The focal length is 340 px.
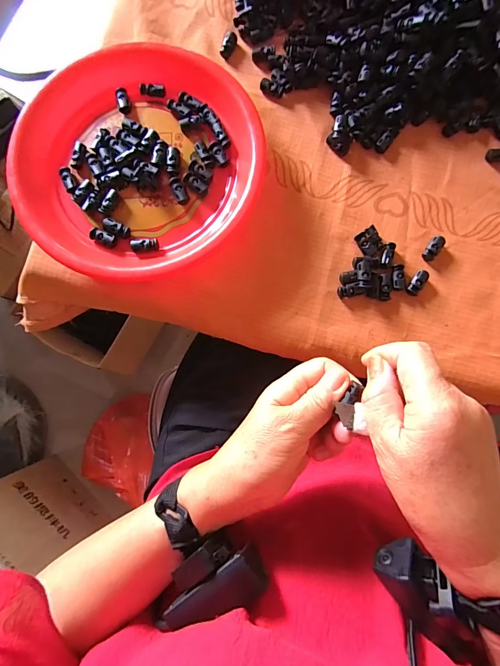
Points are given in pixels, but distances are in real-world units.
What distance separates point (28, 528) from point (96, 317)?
0.469 m

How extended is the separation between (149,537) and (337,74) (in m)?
0.482

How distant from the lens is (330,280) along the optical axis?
0.362m

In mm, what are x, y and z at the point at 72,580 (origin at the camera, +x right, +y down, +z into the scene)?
(-132, 184, 250)

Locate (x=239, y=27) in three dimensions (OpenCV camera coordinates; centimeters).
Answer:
(-1.2, -35.8, 39.4)

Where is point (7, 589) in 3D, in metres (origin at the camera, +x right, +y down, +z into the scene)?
(-0.154, 0.163, 0.214)

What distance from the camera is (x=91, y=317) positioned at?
2.803 ft

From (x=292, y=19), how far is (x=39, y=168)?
1.102 ft

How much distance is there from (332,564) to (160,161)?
0.403 meters

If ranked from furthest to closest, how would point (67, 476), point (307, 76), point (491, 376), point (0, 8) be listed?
point (67, 476), point (0, 8), point (307, 76), point (491, 376)

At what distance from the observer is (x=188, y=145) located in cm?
36.8

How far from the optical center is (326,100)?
38.5cm

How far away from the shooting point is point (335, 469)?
0.321m

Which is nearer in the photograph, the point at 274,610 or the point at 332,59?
the point at 274,610

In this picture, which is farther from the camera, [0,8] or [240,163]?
[0,8]

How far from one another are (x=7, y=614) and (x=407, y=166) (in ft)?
1.678

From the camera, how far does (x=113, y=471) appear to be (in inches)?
29.11

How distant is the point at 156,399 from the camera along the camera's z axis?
18.28 inches

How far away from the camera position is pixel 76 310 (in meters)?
0.429

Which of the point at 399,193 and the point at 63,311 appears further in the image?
the point at 63,311

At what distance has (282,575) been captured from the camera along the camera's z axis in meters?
0.248

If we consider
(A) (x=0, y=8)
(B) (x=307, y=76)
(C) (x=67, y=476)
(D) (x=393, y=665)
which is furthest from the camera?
(C) (x=67, y=476)

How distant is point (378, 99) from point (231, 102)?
15.9 centimetres
